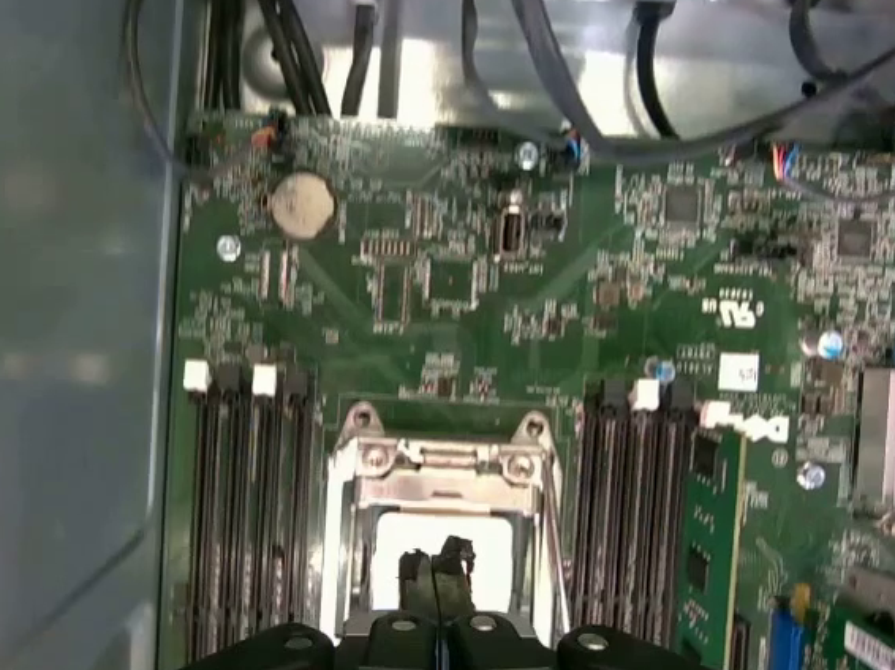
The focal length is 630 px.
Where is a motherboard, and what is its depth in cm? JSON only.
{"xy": [683, 319], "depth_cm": 20.5}
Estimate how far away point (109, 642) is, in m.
0.176
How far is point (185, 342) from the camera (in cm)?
20.3
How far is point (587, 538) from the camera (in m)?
0.203
